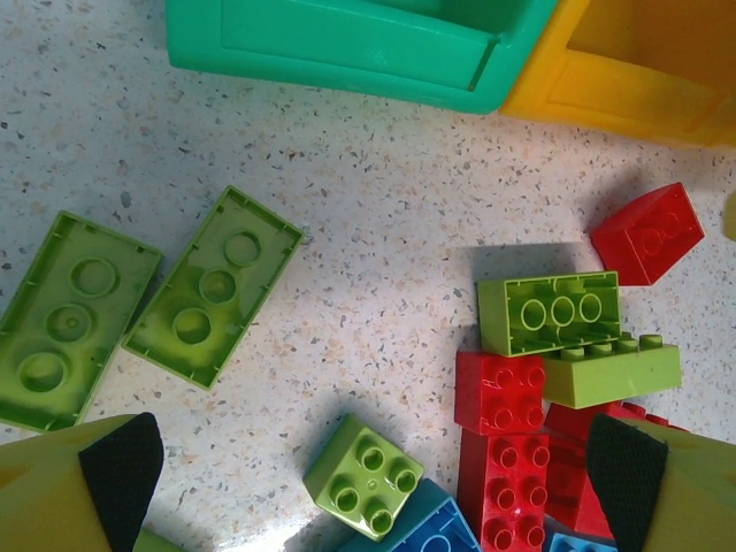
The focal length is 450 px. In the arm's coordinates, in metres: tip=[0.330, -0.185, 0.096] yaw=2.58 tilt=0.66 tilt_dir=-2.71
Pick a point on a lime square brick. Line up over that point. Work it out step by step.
Lime square brick: at (369, 477)
Where the gripper would land: (289, 377)
Error right in the image ≈ 0.026 m
Error up in the image ≈ -0.036 m
Image right, in the arm's axes = (cos(yaw), sin(yaw)) = (cos(2.58), sin(2.58)) = (-0.846, 0.533)
Image up, in the arm's axes = (-sin(yaw), cos(yaw)) = (-0.533, -0.846)
Move = error right × image right + error up × image up = 0.026 × (-0.846, 0.533) + (-0.036) × (-0.533, -0.846) = (-0.003, 0.044) m
New position = tip + move = (0.330, -0.185) + (-0.003, 0.044) = (0.327, -0.141) m
Length of the move = √((-0.003)² + 0.044²) = 0.044 m
Already lined up (within 0.02 m)? 0.044 ≥ 0.02, so no
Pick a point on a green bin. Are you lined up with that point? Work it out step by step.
Green bin: at (357, 46)
Where the gripper would land: (289, 377)
Error right in the image ≈ 0.012 m
Error up in the image ≈ 0.111 m
Image right, in the arm's axes = (cos(yaw), sin(yaw)) = (cos(2.58), sin(2.58)) = (-0.846, 0.533)
Image up, in the arm's axes = (-sin(yaw), cos(yaw)) = (-0.533, -0.846)
Move = error right × image right + error up × image up = 0.012 × (-0.846, 0.533) + 0.111 × (-0.533, -0.846) = (-0.069, -0.088) m
New position = tip + move = (0.330, -0.185) + (-0.069, -0.088) = (0.261, -0.273) m
Length of the move = √((-0.069)² + (-0.088)²) = 0.112 m
Lined up (within 0.02 m)? 0.112 ≥ 0.02, so no
